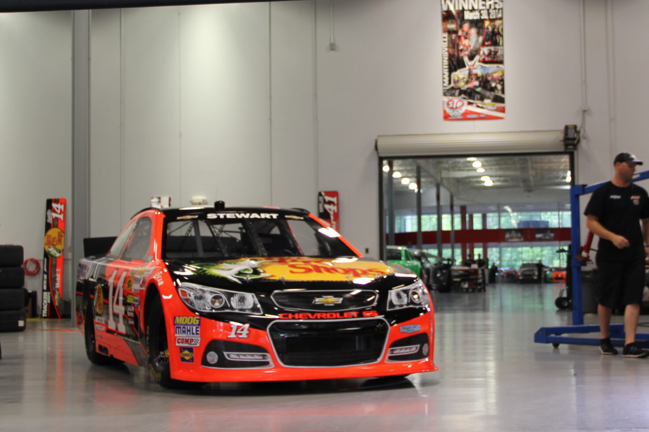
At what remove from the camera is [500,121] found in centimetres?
1685

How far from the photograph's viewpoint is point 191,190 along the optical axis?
57.3ft

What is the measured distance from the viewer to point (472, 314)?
13411 mm

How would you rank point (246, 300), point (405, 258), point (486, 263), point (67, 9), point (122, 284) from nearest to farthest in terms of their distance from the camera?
point (67, 9)
point (246, 300)
point (122, 284)
point (405, 258)
point (486, 263)

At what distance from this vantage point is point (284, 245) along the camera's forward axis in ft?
21.5

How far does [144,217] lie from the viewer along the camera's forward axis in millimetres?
6774

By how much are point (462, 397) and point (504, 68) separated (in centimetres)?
1258

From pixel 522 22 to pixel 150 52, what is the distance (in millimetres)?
6967

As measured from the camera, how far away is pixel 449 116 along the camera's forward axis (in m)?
17.0

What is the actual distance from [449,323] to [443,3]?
25.3ft

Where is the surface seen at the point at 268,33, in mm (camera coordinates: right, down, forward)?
(-1041, -3435, 17536)

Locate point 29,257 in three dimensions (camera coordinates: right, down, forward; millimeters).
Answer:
(-5112, 709, 16499)

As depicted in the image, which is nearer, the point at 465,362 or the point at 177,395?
the point at 177,395

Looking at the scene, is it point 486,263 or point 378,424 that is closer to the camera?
point 378,424

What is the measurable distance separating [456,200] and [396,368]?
3212 centimetres

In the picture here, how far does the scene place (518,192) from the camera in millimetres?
35892

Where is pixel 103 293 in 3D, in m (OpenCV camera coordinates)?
(-1.58, 0.55, 6.82)

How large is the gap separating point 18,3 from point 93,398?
234 cm

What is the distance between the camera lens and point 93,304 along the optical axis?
7121mm

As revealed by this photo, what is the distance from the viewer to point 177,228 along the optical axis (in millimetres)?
6333

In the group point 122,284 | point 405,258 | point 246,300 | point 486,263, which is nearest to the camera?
point 246,300

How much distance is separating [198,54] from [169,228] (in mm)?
11821

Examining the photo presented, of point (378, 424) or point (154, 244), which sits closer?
point (378, 424)
